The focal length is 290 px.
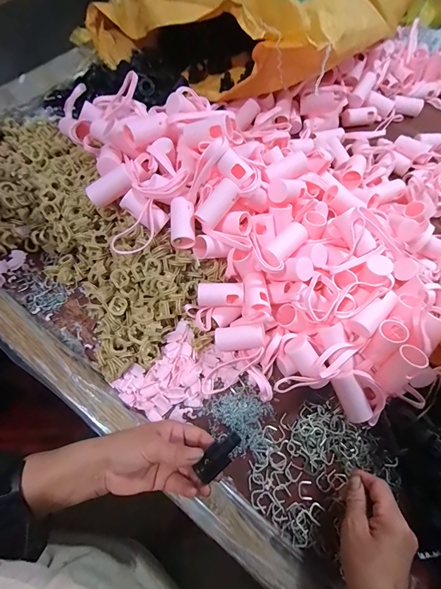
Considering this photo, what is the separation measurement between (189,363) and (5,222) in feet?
1.167

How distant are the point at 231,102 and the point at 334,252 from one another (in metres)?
0.356

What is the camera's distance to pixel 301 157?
0.421 metres

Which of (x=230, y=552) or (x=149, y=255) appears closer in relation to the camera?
(x=230, y=552)

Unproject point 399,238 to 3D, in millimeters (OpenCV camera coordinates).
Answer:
(265, -83, 431)

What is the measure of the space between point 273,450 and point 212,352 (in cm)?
14.3

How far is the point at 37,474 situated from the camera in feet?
0.927

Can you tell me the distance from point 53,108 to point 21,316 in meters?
0.426

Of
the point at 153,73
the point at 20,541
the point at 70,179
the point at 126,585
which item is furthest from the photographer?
the point at 153,73

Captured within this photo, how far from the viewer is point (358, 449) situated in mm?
362

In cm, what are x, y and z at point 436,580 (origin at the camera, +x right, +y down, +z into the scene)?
(23.0, 30.4, 31.0)

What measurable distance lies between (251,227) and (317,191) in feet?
0.443

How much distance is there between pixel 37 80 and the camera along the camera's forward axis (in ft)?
1.803

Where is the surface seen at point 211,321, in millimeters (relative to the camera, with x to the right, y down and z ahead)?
(-12, 37, 400)

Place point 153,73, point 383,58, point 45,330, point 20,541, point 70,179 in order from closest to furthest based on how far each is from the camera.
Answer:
1. point 20,541
2. point 45,330
3. point 70,179
4. point 153,73
5. point 383,58

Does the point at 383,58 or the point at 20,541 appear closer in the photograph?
the point at 20,541

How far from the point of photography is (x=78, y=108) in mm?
483

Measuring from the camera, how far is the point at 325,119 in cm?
55.9

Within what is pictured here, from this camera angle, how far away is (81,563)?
307 millimetres

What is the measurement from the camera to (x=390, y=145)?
0.545 m

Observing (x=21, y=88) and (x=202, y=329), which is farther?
(x=21, y=88)

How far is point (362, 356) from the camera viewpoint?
0.384 m

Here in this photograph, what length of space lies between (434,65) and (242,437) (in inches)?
34.24
